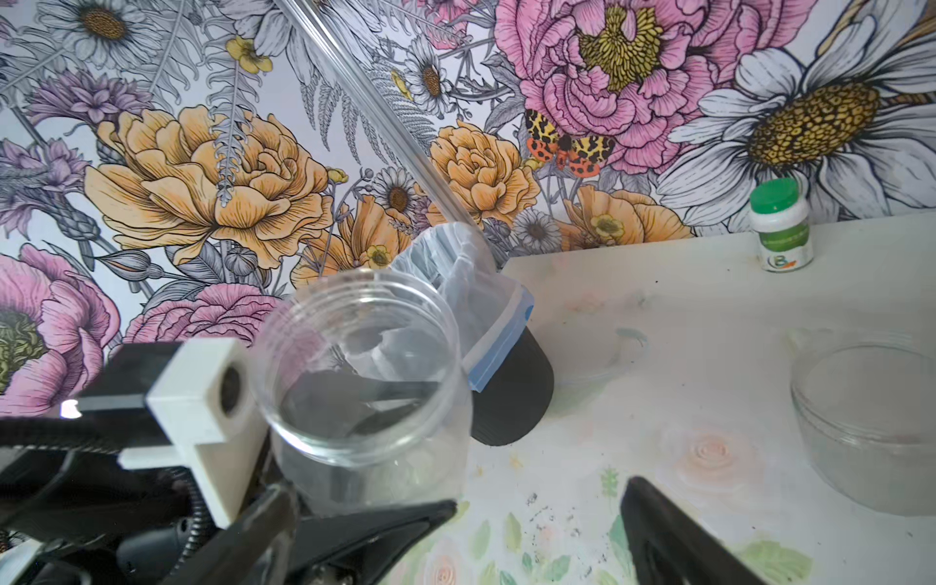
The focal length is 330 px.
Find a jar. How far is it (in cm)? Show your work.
Position in the image: (778, 216)
Edge pixels: (775, 179), (784, 271)
Size in pixels = √((784 − 775)² + (271 − 179)²) = 92 px
Real size ≈ 10.6 cm
Depth = focal length × real size ÷ size in pixels = 330 × 10.6 ÷ 92 = 38.0 cm
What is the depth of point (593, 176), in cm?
56.4
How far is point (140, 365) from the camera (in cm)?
12.7
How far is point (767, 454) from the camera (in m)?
0.320
